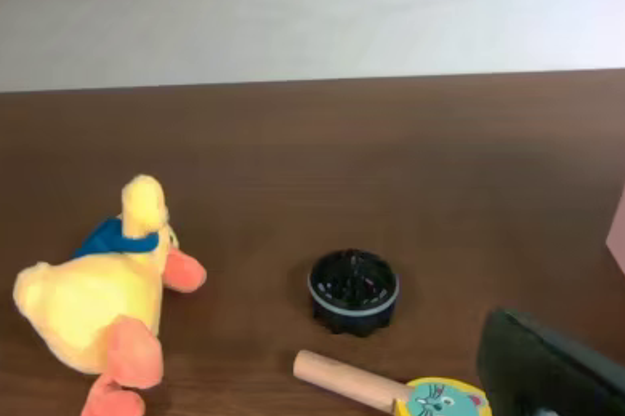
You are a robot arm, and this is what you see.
In the camera image, which side of the gripper is the yellow plush duck on: left or right? Return JSON.
Answer:
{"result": "left"}
Toward the yellow plush duck: must the wooden-handled cat rattle shift left or right in the frame? Return JSON.
Answer:
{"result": "left"}
As the frame is displayed, does the wooden handle sit down or up from the yellow plush duck? Return JSON.
Answer:
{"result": "down"}
Is the wooden handle hovering to the left of the claw? Return JSON.
Answer:
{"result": false}
In the wrist camera image, which vertical direction is the wooden-handled cat rattle from the yellow plush duck? Reply with down or up. Return JSON.
Answer:
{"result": "down"}
